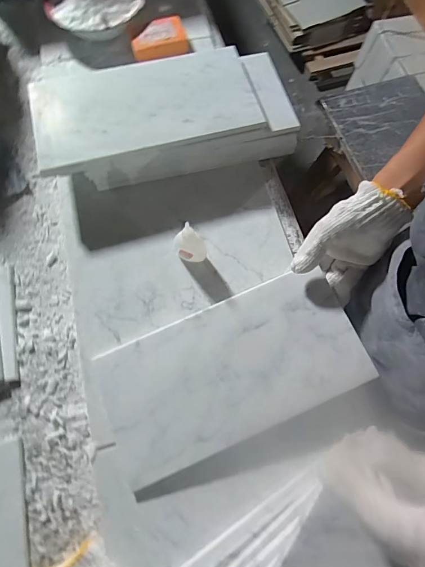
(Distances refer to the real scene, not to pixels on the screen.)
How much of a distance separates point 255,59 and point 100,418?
55.0cm

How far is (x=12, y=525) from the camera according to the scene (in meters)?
0.419

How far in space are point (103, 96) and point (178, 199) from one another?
17.5cm

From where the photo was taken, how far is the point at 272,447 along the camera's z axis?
0.418m

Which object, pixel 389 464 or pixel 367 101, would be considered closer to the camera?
pixel 389 464

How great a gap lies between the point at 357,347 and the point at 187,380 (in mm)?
200

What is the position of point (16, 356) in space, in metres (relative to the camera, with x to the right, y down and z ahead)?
(-0.246, 0.089, 0.463)

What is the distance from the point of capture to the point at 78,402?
45.4 cm

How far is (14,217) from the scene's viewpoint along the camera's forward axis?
52.1 centimetres

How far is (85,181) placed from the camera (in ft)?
1.651

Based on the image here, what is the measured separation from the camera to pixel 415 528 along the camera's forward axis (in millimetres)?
218

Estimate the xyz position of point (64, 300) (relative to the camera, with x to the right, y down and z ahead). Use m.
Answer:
(-0.199, 0.021, 0.489)

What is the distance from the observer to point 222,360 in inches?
17.00

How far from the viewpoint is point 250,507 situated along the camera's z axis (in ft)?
1.361

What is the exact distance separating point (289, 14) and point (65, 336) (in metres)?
1.632

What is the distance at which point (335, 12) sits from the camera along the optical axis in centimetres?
145.5

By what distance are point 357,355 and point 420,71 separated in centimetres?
109.0

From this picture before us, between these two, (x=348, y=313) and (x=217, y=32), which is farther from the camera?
(x=217, y=32)

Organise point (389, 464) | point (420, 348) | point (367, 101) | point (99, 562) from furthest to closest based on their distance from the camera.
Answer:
1. point (367, 101)
2. point (99, 562)
3. point (420, 348)
4. point (389, 464)

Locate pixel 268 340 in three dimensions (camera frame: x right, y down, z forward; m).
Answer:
(0.067, 0.066, 0.431)

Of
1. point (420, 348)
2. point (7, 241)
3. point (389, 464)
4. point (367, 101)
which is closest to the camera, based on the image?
point (389, 464)

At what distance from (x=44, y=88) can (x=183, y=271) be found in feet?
1.043
